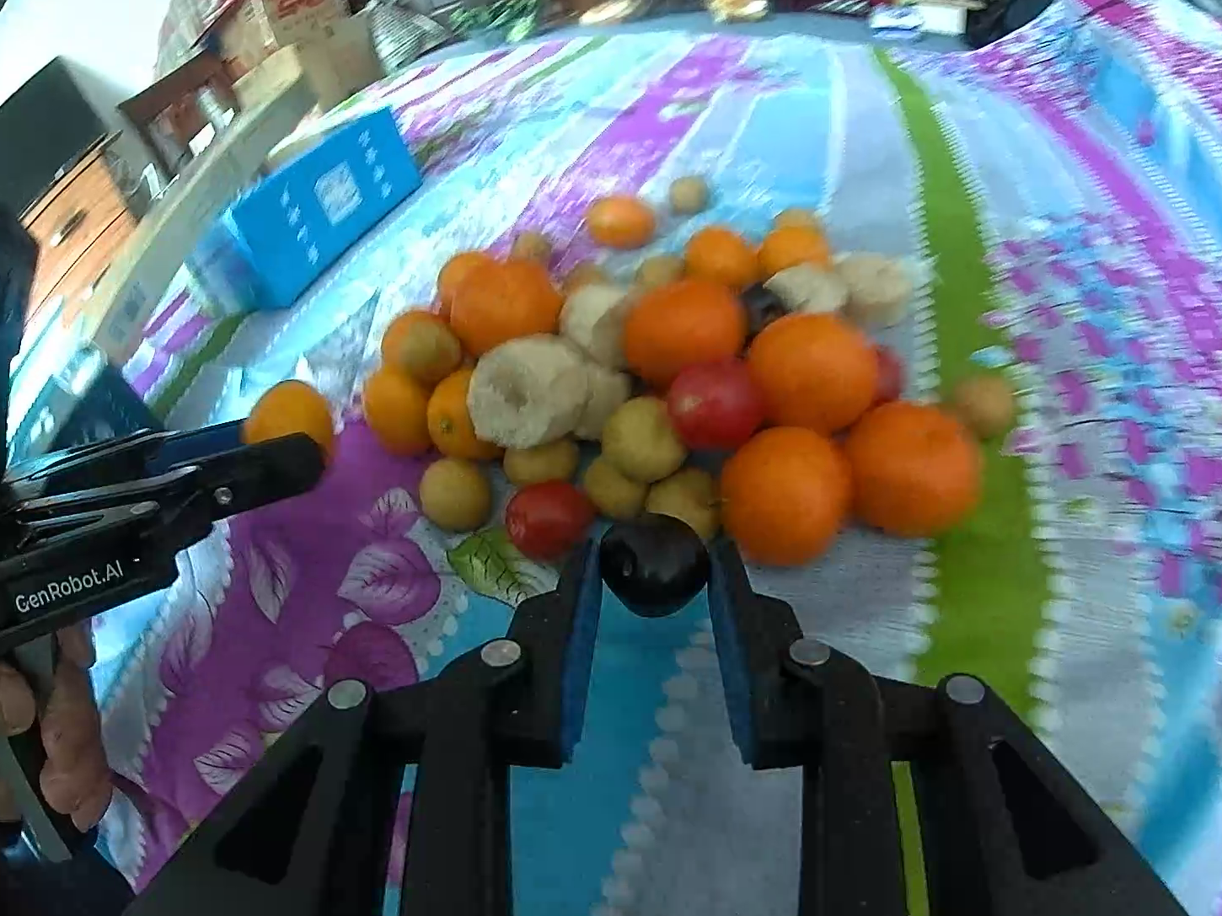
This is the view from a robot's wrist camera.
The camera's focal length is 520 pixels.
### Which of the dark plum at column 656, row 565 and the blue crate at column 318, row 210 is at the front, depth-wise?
the dark plum

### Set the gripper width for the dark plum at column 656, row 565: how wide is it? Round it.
1in

